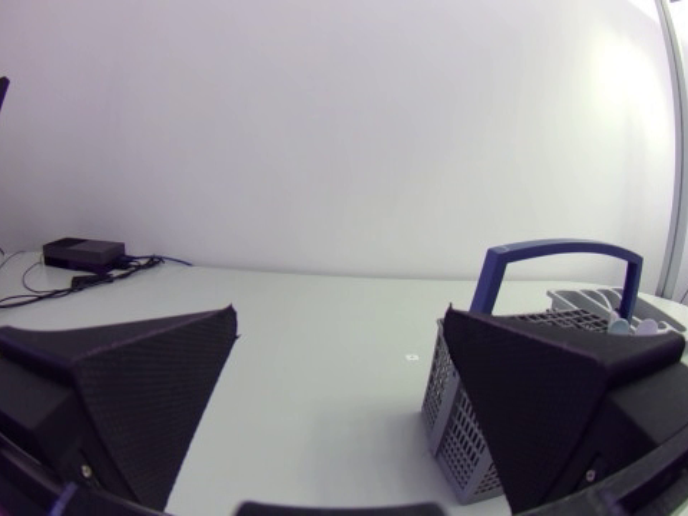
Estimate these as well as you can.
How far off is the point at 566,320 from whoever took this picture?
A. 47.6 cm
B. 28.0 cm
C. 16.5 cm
B.
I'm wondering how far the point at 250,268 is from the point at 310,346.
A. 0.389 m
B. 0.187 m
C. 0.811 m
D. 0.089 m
A.
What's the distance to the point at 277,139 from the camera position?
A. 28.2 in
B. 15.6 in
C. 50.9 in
A.
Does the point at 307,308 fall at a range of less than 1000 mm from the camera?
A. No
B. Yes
B.
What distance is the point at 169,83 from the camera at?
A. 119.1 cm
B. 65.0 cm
B.
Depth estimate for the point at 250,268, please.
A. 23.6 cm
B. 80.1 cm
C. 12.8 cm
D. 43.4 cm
B.
